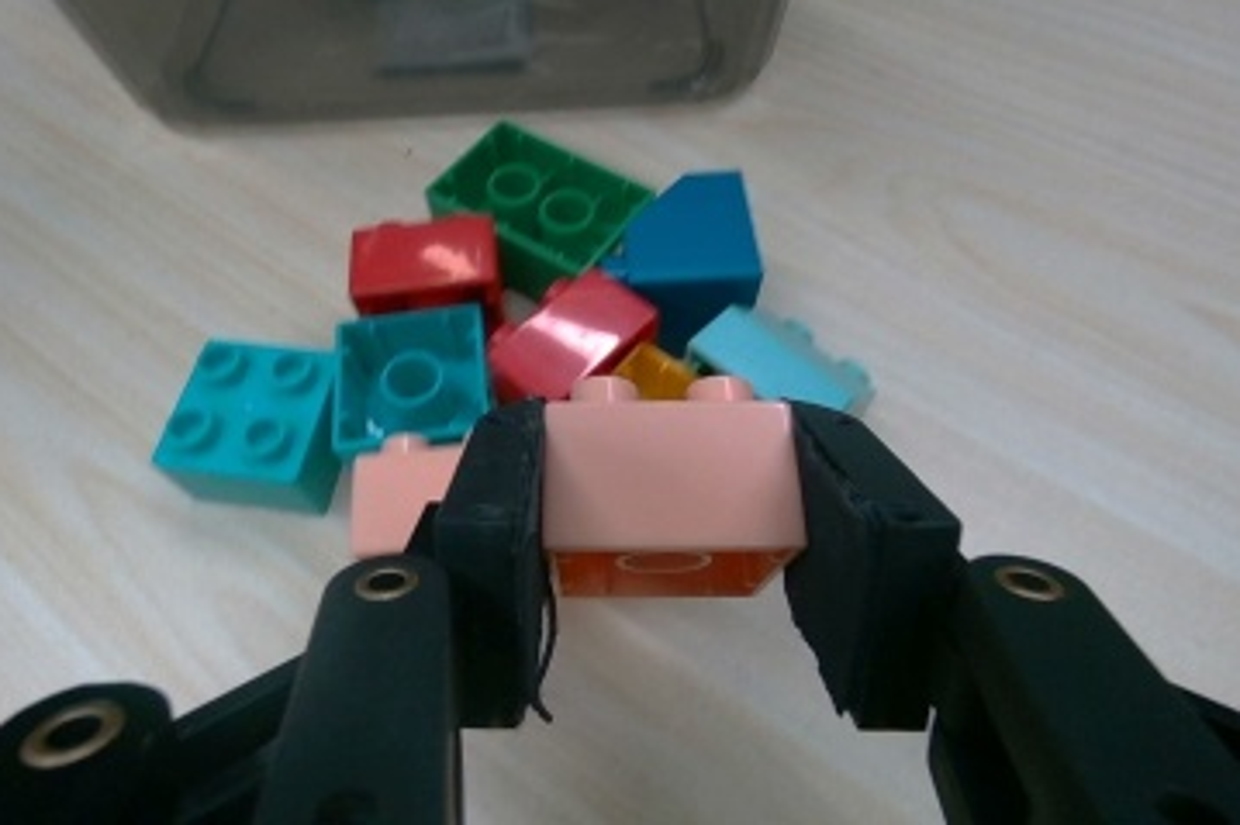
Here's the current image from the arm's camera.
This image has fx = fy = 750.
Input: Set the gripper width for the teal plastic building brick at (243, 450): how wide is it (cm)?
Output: About 3.1 cm.
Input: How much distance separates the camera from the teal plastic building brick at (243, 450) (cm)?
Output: Roughly 15.1 cm from the viewpoint.
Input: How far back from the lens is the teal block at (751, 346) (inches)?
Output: Depth: 5.8 in.
